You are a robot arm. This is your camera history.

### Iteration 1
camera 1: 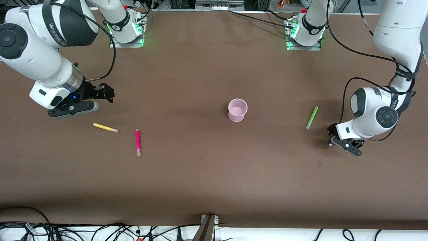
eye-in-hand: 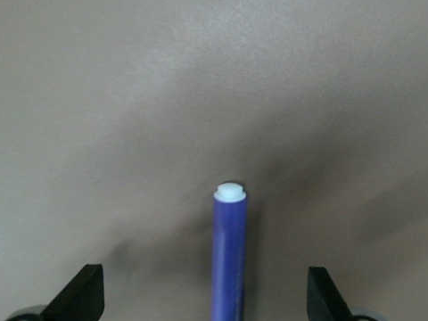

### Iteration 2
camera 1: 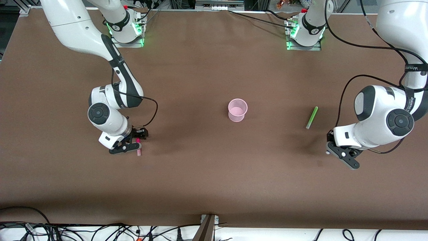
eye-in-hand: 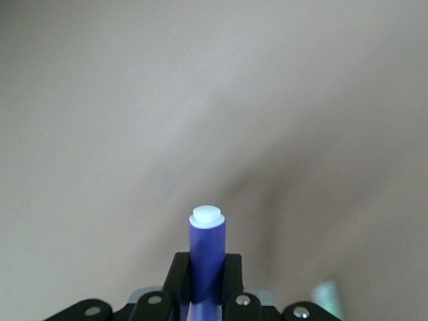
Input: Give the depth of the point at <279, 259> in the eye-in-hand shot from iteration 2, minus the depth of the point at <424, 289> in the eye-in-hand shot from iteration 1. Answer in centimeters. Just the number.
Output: 15.2
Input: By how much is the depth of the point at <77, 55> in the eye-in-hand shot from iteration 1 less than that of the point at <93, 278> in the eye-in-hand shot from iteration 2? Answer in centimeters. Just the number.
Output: 17.1
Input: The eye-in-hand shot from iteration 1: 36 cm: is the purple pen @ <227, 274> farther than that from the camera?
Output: No.
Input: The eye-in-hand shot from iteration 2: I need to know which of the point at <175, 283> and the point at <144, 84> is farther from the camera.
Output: point at <144, 84>
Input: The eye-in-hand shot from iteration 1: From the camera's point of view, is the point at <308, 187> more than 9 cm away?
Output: Yes.
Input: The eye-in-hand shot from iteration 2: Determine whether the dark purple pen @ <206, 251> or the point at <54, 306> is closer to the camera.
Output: dark purple pen @ <206, 251>
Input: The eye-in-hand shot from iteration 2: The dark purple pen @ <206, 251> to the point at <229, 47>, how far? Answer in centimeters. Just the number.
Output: 20.2
